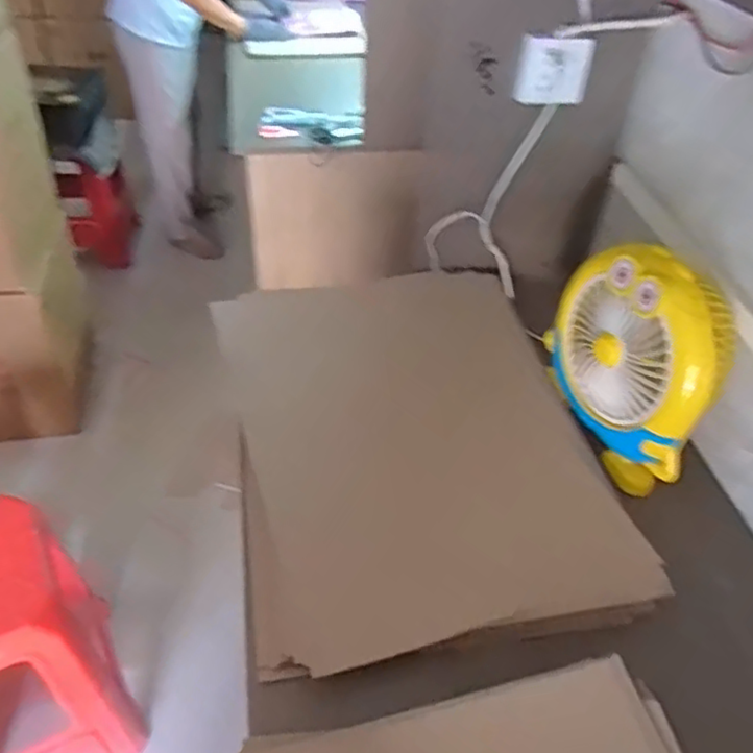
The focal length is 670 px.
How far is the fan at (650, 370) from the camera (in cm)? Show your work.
Edges: (639, 243), (639, 496)
Actual span ≈ 30.8 cm
Span in pixels = 496 - 243 = 253 px
Depth = focal length * actual span / span in pixels = 670 * 30.8 / 253 = 81.6 cm
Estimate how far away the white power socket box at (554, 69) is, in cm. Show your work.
Edges: (516, 69), (590, 69)
Actual span ≈ 10.1 cm
Span in pixels = 590 - 516 = 74 px
Depth = focal length * actual span / span in pixels = 670 * 10.1 / 74 = 91.4 cm
